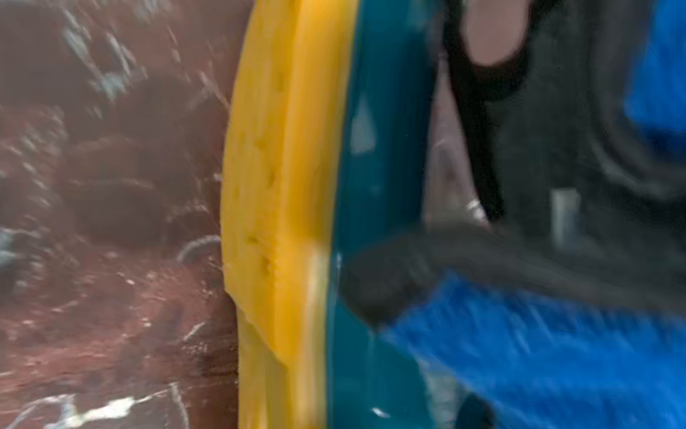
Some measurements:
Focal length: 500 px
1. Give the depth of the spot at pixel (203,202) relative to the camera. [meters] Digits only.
0.172
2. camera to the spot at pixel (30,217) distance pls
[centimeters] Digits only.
15.2
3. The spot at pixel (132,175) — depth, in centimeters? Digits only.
16.4
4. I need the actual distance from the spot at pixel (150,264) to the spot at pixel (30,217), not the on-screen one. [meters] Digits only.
0.037
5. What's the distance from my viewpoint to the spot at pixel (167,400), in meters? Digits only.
0.164
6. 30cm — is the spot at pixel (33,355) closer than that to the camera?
yes
